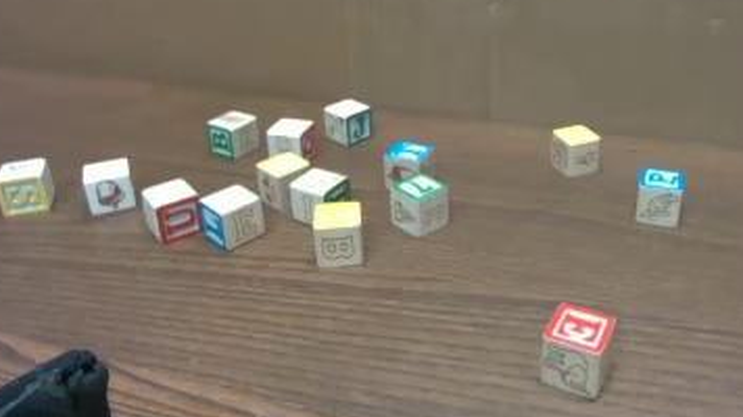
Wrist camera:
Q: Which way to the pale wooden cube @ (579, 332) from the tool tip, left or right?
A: right
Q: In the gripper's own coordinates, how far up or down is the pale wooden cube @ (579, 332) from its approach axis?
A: 153 mm down
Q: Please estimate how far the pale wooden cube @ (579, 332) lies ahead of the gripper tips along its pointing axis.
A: about 193 mm
